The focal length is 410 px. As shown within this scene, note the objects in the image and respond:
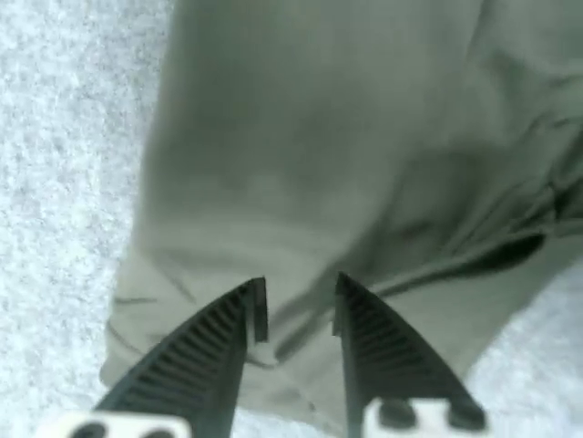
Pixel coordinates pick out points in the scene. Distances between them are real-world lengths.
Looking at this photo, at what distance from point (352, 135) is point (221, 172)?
0.055 meters

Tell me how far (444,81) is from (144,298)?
0.149m

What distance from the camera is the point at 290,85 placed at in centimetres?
15.4

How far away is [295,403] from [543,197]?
13.8 cm

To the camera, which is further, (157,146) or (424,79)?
(157,146)

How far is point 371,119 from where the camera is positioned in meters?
0.152

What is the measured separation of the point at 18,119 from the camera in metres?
0.182

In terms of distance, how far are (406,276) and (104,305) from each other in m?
0.145

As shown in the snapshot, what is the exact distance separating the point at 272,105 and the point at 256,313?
0.080m

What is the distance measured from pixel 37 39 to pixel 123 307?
11.7cm

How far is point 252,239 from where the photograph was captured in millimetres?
175

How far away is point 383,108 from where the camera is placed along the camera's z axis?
5.91 inches

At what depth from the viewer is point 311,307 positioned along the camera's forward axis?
178 millimetres

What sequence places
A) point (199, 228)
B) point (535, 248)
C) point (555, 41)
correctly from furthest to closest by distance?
1. point (199, 228)
2. point (535, 248)
3. point (555, 41)

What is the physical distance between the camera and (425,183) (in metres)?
0.155

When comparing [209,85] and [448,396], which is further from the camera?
[209,85]

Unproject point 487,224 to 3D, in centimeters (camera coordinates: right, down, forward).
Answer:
(7.4, 0.2, 15.5)

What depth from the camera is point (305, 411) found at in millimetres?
197

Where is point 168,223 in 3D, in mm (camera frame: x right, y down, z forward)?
(-53, 1, 179)

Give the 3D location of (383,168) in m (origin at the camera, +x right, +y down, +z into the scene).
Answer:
(0.036, -0.020, 0.156)

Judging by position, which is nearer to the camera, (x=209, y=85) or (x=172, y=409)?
(x=172, y=409)

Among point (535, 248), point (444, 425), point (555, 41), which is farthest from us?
point (535, 248)

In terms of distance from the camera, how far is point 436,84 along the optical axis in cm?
14.4
